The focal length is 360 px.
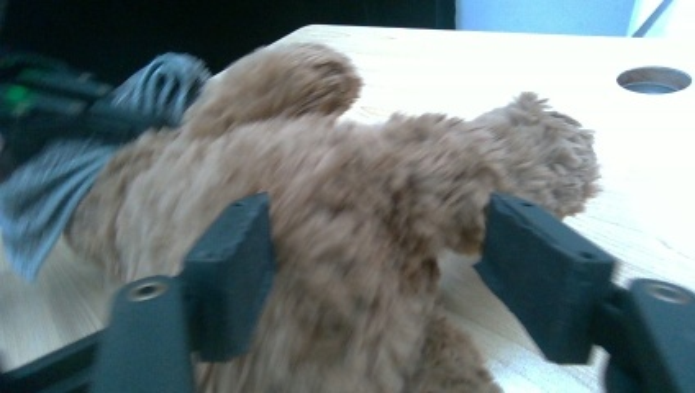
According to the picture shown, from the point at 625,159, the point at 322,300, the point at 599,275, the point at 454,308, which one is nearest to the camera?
the point at 599,275

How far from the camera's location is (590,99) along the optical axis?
0.307m

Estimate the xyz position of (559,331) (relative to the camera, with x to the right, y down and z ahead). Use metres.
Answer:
(0.042, 0.027, 0.070)

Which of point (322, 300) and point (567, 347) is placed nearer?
point (567, 347)

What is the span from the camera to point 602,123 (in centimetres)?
28.0

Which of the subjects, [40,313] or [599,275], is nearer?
[599,275]

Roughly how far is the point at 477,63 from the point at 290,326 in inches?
15.64

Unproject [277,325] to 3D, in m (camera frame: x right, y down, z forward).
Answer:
(-0.018, 0.034, 0.094)

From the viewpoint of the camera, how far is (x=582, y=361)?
7.1 cm

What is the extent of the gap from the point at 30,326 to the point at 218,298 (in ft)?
0.987

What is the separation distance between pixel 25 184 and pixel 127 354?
22.1 cm

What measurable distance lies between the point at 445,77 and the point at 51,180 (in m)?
0.363

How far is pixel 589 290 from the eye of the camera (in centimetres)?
6.7

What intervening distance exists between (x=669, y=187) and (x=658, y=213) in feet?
0.088

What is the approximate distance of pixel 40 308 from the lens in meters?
0.279

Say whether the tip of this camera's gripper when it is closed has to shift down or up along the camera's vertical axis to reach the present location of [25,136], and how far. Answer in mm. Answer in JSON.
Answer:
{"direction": "up", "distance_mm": 41}

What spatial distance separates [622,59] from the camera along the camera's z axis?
1.116ft

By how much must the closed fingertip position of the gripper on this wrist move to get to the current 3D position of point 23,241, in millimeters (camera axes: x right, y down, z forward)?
(-200, 20, 97)

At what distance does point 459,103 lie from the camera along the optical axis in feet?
1.150

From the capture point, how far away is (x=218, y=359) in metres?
0.070

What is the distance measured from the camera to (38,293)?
293 millimetres

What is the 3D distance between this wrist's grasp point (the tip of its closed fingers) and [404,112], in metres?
0.273

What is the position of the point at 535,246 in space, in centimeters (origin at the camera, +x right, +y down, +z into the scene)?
(4.1, 1.1, 7.8)

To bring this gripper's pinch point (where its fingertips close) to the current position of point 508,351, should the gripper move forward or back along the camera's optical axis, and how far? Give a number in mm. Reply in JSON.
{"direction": "forward", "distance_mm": 62}

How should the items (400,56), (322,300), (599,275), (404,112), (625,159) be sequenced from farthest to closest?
(400,56) > (404,112) > (625,159) > (322,300) > (599,275)

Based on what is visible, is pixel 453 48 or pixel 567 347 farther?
pixel 453 48
